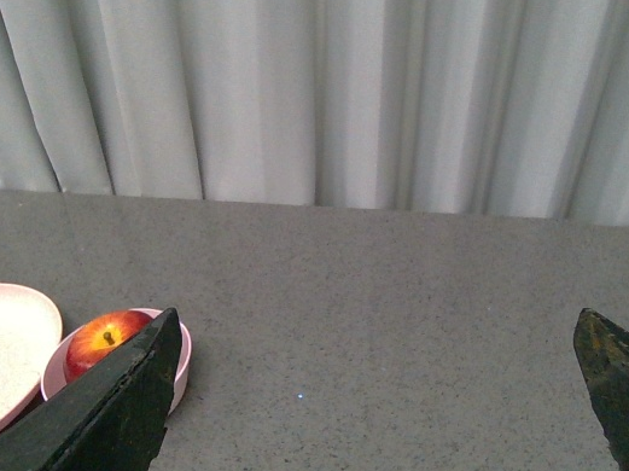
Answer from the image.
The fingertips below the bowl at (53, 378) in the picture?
no
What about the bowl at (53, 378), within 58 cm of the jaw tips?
yes
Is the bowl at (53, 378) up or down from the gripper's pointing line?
down
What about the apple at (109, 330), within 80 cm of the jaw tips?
yes
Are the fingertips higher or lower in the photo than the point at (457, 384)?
higher
